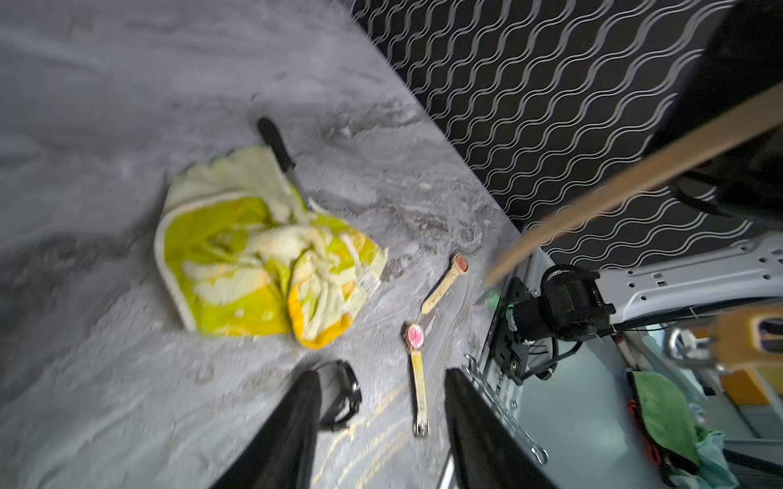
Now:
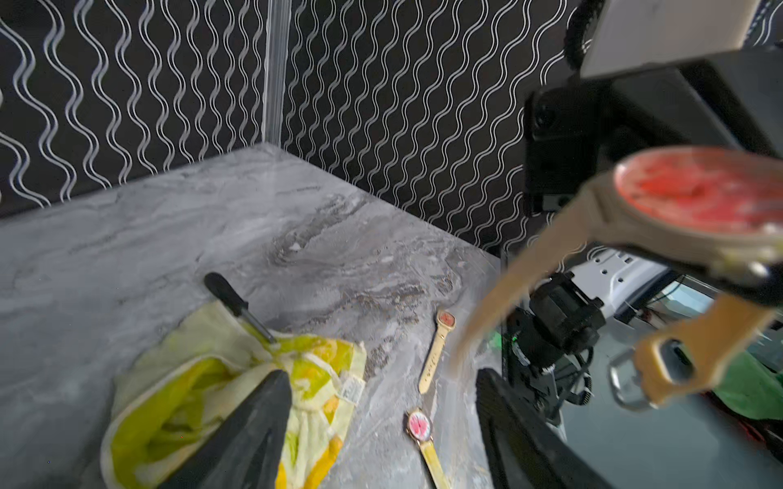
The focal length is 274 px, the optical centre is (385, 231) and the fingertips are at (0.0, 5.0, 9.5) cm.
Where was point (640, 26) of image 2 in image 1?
out of view
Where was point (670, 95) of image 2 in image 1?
out of view
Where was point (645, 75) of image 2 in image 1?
out of view
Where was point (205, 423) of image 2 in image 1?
[245, 252]
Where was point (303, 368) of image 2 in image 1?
[337, 246]
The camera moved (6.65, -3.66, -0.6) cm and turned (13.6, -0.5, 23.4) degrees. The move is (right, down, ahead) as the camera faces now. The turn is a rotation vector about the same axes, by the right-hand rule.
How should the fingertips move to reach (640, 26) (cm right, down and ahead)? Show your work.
Same point in image 1: out of view, so can't triangulate
Depth by eye ~ 10.7 cm
Right of the camera ~ 10.0 cm
Down from the camera ~ -7.5 cm
From the fingertips = (right, down, depth) - fingertips = (10.0, -7.5, 10.7) - (0.0, 5.0, 9.5) = (10.0, -12.5, 1.2) cm
If I closed now, would that point be between the fingertips? no
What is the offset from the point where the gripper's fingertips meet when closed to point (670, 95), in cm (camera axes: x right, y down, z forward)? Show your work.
Same point in image 1: out of view, so can't triangulate
Depth by eye ~ 9.1 cm
Right of the camera ~ 9.5 cm
Down from the camera ~ -4.2 cm
From the fingertips = (right, down, depth) - fingertips = (9.5, -4.2, 9.1) - (0.0, 5.0, 9.5) = (9.5, -9.2, -0.4) cm
If I closed now, would that point be between the fingertips? no
